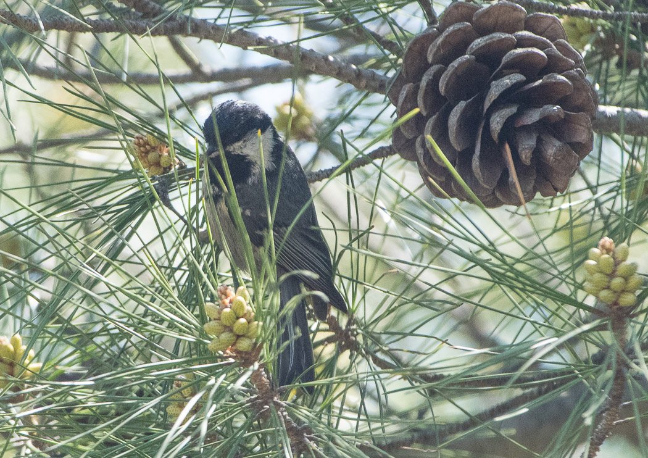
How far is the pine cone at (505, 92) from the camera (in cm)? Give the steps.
Opposite edges: (388, 95), (597, 95)
Actual size ≈ 8.3 cm
Size in the image = 597 - 388 = 209 px
Focal length ≈ 11770 px
Depth = focal length * actual size / size in the image = 11770 * 8.3 / 209 = 467.4 cm
